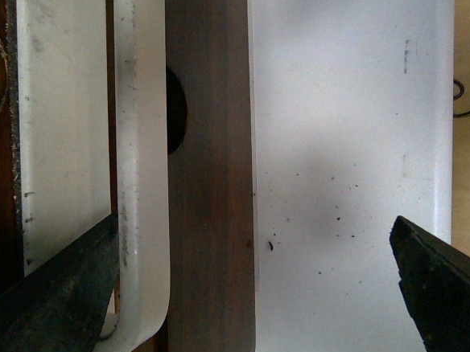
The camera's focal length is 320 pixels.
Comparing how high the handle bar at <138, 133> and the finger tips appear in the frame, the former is higher.
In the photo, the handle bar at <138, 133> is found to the left of the gripper.
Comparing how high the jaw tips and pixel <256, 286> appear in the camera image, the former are higher.
